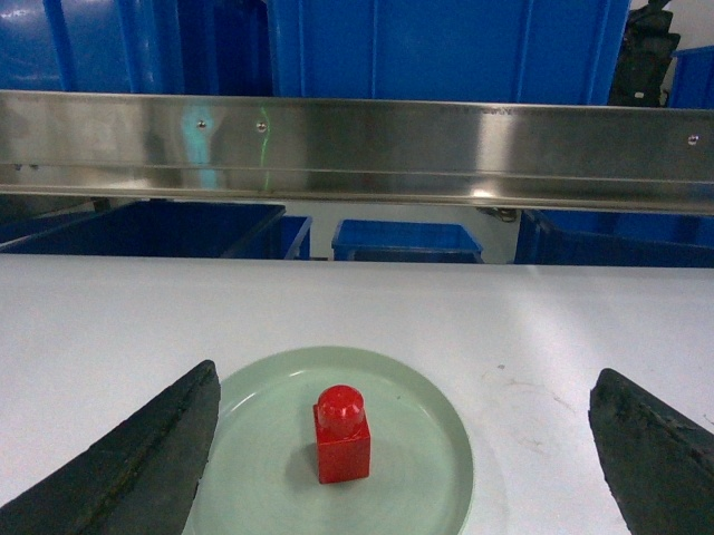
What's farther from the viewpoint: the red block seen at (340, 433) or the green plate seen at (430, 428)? The green plate is deeper.
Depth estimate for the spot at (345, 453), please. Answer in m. Somewhere near 0.254 m.
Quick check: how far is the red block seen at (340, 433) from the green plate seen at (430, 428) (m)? I get 0.081 m.
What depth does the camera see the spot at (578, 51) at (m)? Roughly 0.398 m.
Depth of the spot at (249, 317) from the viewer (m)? 0.419 m from the camera.
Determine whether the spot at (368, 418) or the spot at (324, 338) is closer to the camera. The spot at (368, 418), I think.
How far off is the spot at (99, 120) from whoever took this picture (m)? The spot at (99, 120) sits about 0.419 m away.
